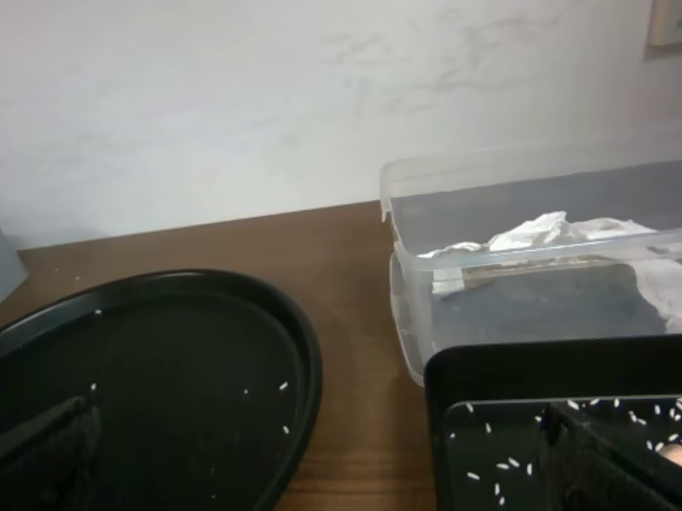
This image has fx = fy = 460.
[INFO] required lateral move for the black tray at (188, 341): left
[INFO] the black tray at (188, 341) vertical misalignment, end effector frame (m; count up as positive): -0.17
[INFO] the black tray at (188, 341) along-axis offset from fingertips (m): 0.27
